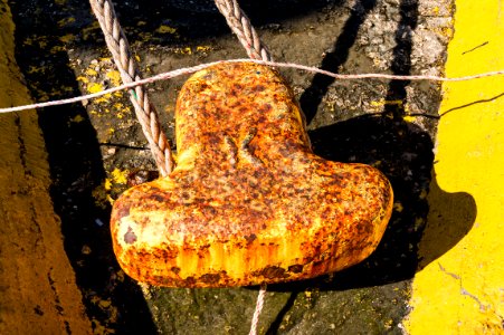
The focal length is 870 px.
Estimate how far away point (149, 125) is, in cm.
156.2
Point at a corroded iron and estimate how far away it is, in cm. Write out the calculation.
Location: (247, 192)
Opposite edges: (115, 203), (388, 181)
Span in the image = √((388 - 115)² + (203 - 181)²) = 274 px
Real span ≈ 44.0 cm
Distance from the camera = focal length × real span / span in the image = 870 × 44.0 / 274 = 139.7 cm
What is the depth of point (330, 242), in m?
1.388
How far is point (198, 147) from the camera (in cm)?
145.7
